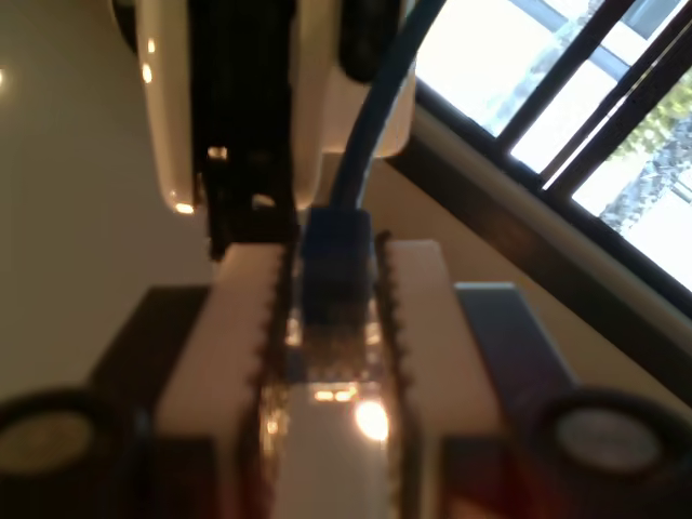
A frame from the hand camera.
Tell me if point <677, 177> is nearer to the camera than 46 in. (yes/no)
No.

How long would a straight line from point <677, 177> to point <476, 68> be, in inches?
26.4 in.

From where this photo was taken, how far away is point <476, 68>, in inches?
77.5 in.

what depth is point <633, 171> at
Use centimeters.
198.0 cm.

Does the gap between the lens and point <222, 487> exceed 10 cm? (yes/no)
No.

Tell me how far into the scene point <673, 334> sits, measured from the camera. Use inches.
80.6 in.

